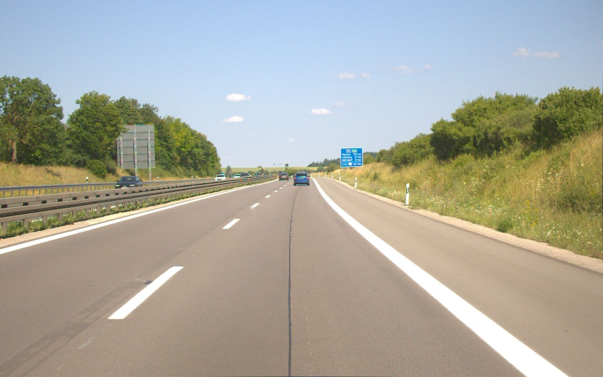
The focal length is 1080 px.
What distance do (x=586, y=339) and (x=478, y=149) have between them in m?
59.7

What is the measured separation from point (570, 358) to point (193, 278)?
7.47m

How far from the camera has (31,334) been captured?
32.8 ft

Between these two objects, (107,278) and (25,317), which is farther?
(107,278)

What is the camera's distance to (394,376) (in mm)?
8112

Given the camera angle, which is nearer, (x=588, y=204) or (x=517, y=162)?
(x=588, y=204)

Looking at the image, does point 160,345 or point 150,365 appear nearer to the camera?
point 150,365

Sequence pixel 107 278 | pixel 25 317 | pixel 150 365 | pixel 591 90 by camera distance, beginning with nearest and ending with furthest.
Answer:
pixel 150 365, pixel 25 317, pixel 107 278, pixel 591 90

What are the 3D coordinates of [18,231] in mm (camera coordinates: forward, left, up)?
(25189, 6576, -1090)

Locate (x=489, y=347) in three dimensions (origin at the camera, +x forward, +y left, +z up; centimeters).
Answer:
(959, -169, -144)

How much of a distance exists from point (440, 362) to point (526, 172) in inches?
1404

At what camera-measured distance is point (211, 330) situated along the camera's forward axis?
10419mm

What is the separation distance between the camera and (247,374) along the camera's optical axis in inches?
323

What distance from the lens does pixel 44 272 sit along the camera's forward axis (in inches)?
636

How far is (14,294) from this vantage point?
13.3m

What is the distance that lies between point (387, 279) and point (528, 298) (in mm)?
2753

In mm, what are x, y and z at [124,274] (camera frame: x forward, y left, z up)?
(15927, 2583, -1315)

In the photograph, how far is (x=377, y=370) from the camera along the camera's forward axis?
8.43m

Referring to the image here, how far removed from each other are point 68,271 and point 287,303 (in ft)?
16.7

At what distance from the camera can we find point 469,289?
1418cm

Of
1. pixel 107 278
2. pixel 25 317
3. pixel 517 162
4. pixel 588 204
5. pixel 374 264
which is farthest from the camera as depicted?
pixel 517 162

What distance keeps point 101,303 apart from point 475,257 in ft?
29.7

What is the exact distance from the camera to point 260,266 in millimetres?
17413
